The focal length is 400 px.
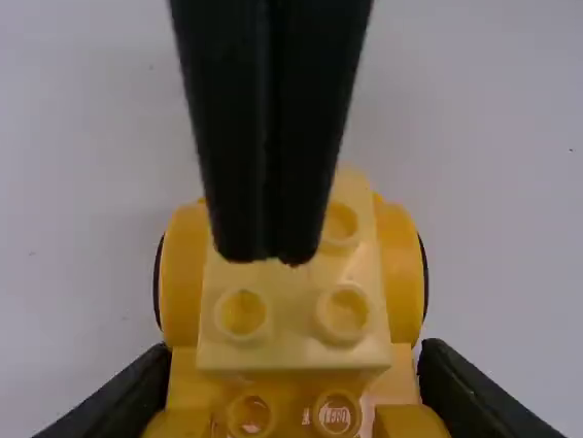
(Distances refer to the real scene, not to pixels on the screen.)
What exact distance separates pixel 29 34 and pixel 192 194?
0.112 metres

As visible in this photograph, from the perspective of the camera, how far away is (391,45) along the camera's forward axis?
0.169m

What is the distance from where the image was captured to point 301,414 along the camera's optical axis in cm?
7.2

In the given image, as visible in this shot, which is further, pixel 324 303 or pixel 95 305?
pixel 95 305

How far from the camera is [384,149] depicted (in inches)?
5.47

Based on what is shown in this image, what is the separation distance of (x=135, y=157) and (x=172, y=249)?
6.5cm

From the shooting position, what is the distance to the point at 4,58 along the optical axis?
159 mm

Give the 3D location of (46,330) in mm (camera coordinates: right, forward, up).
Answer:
(-64, 105, -29)

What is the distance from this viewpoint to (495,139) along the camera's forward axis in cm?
14.2

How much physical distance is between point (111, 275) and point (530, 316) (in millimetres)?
117

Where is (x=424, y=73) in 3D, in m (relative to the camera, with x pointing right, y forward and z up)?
(0.054, 0.160, 0.058)

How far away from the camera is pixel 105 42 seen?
166 millimetres

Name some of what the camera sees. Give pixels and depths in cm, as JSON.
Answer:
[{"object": "pale yellow block", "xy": [293, 328], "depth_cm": 6.8}]

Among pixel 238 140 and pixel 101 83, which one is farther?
pixel 101 83

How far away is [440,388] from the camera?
2.71 inches

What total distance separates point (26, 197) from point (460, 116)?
15.1cm

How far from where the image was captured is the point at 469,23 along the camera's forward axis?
17.9 centimetres
